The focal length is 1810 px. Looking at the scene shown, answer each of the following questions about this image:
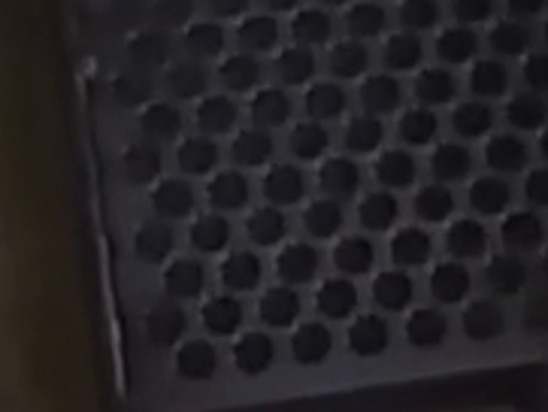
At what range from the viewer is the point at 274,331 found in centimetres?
36.9

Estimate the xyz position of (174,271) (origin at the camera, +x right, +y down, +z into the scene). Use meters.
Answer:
(-0.021, 0.013, 0.372)

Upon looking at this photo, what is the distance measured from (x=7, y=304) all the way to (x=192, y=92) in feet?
0.291

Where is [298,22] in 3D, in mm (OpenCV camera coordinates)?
(5, -40, 393)

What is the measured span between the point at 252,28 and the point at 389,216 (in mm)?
52

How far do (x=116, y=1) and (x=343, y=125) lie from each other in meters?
0.056

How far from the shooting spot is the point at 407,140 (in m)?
0.385

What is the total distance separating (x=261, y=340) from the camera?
368 mm

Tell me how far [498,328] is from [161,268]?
70mm

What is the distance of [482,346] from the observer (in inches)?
14.53

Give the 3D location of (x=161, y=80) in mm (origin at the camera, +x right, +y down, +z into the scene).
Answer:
(-24, -27, 387)

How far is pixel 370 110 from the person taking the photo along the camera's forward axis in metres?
0.387

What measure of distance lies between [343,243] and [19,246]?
10.6cm

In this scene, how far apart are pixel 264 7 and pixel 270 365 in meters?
0.080

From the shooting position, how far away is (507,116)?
0.387 metres

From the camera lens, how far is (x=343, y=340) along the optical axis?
36.9 centimetres

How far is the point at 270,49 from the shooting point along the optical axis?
1.281 feet

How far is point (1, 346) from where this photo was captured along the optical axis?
439 mm
